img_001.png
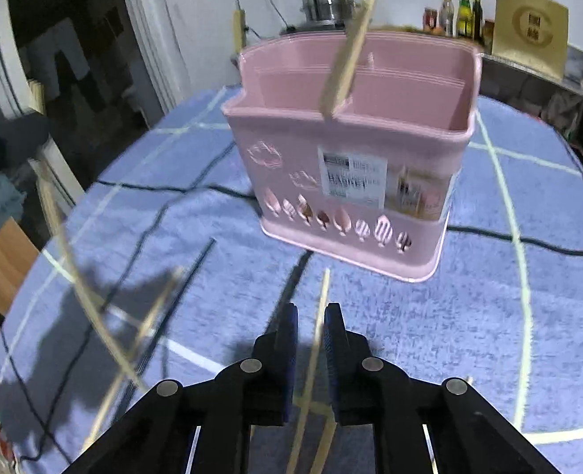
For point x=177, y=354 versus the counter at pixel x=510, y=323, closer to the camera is the counter at pixel x=510, y=323.
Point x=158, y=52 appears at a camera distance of 85cm.
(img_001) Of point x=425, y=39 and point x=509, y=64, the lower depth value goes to point x=425, y=39.
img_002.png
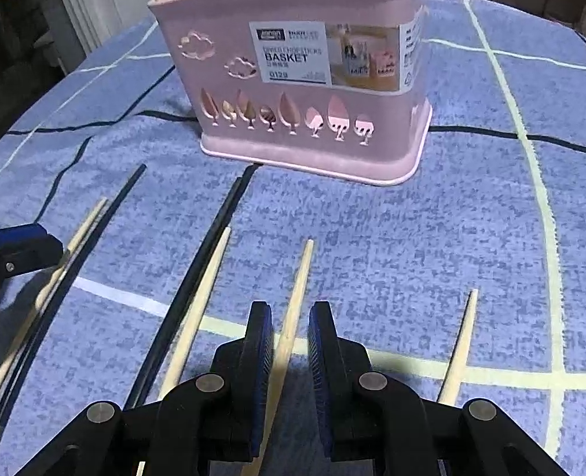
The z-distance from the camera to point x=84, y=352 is 15cm.
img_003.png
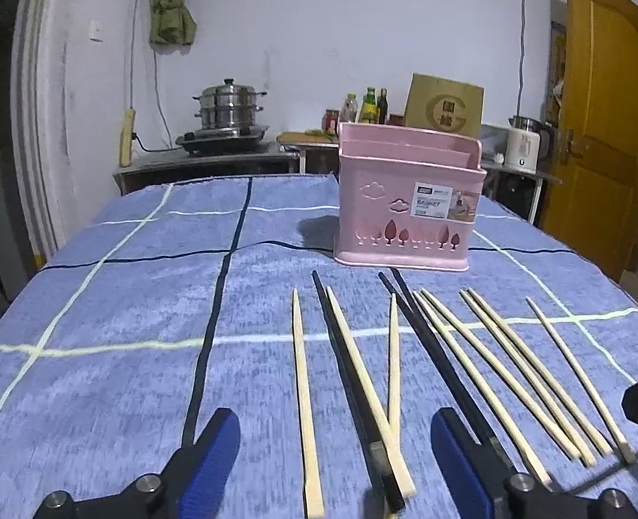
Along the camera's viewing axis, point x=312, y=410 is 18cm out.
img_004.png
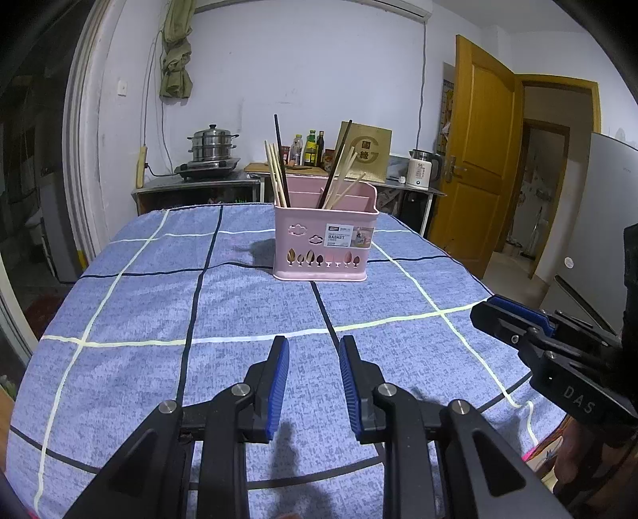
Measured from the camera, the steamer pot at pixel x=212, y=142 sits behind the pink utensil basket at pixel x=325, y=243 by 77cm.
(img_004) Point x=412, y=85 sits 130cm from the camera.
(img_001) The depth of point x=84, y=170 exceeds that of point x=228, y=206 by 212cm.
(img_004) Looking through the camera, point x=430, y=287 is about 38cm away.
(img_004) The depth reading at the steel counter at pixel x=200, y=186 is 109cm.
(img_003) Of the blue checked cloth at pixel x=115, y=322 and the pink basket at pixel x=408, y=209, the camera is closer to the blue checked cloth.
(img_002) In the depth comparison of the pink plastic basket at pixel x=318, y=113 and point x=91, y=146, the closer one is the pink plastic basket at pixel x=318, y=113.
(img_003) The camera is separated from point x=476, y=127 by 119cm.
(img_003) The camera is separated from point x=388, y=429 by 15cm.
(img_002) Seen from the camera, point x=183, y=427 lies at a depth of 6cm.
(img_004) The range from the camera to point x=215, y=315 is 28cm.
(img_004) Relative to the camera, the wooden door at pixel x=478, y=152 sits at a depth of 127cm.
